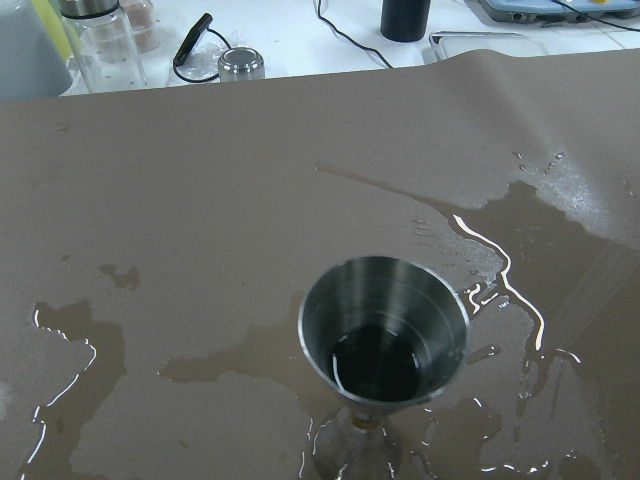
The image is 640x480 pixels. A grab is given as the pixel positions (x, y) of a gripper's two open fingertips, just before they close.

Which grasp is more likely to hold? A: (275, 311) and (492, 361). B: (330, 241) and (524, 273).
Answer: A

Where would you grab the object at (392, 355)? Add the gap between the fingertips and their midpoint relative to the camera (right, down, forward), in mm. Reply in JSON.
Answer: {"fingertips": [[271, 342], [483, 395]], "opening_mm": 70, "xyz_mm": [17, 40, 150]}

